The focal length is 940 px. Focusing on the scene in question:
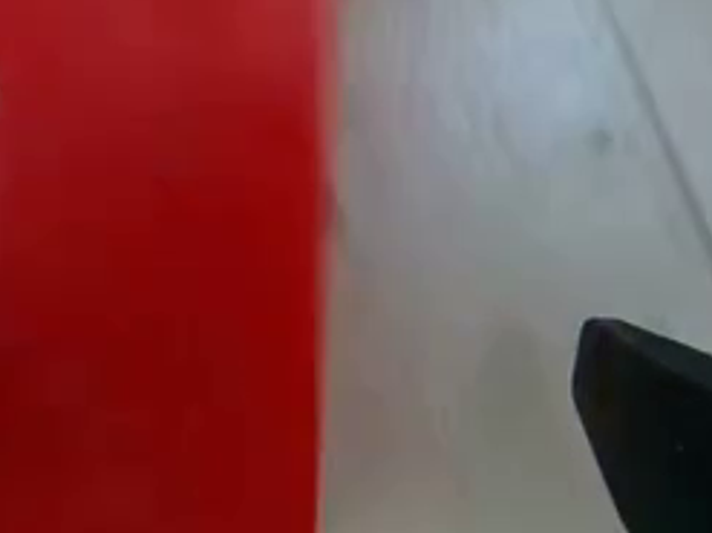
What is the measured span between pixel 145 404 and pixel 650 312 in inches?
2.83

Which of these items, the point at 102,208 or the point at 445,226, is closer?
the point at 102,208

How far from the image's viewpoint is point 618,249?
135mm

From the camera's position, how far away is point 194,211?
0.317 ft

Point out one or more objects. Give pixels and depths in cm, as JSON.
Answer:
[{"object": "red brick", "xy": [125, 217], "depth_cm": 9.6}]

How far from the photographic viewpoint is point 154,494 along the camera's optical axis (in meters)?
0.098

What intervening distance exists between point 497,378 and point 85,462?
6.0 cm

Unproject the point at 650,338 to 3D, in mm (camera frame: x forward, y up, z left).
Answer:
(108, -7, -30)

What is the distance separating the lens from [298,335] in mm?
98

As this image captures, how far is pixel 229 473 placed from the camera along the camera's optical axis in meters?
0.098

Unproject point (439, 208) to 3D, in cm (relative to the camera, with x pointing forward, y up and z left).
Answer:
(13.2, 0.8, -1.1)

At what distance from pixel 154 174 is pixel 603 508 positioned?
7.8 centimetres

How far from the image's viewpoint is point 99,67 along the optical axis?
3.76 inches

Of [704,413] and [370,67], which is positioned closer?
[704,413]

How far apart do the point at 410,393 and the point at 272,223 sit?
4.5 centimetres

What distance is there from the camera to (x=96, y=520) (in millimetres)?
97

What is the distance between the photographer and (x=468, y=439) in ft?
0.441
